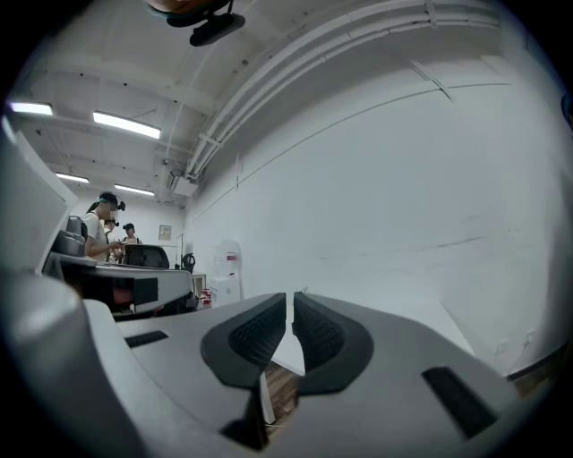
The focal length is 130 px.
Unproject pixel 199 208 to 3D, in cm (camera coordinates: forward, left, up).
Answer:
(304.7, 227.7, 48.2)

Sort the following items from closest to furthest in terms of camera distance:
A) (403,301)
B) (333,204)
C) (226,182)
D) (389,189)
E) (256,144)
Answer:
(403,301) → (389,189) → (333,204) → (256,144) → (226,182)

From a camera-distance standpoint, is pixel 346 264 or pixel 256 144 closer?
pixel 346 264

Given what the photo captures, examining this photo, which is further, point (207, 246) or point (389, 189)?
point (207, 246)

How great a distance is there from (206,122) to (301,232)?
7.328 ft

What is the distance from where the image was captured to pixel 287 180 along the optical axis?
121.3cm

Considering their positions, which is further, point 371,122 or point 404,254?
point 371,122

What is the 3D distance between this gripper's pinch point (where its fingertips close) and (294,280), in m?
1.012

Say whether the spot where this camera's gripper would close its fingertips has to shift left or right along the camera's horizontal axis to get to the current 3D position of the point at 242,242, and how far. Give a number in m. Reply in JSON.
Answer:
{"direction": "left", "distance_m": 0.565}

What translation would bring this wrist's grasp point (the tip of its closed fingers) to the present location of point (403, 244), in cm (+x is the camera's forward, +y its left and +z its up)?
(49.9, -62.6, -3.8)

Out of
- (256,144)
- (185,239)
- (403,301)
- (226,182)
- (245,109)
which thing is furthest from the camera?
(185,239)

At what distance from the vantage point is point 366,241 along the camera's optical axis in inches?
29.15

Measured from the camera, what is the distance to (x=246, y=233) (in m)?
1.544

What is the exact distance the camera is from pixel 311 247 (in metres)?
0.984

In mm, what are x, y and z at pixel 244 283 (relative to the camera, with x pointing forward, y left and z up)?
(1480, 519, -648)

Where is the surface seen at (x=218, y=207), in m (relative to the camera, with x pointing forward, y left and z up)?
(2.224, 1.261, 0.369)

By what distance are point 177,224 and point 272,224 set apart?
4900 mm

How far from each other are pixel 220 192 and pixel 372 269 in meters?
2.430

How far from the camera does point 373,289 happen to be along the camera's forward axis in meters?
0.674

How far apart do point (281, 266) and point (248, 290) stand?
0.614 m

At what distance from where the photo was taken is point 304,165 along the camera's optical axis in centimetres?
110.6

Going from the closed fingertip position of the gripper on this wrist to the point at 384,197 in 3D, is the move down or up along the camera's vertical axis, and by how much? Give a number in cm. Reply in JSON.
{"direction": "up", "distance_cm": 23.4}

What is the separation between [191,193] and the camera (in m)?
3.062

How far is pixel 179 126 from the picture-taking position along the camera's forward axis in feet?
6.050

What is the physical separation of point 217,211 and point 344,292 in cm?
228.5

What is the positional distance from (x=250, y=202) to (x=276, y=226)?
559 millimetres

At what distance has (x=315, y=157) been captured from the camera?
1.040 m
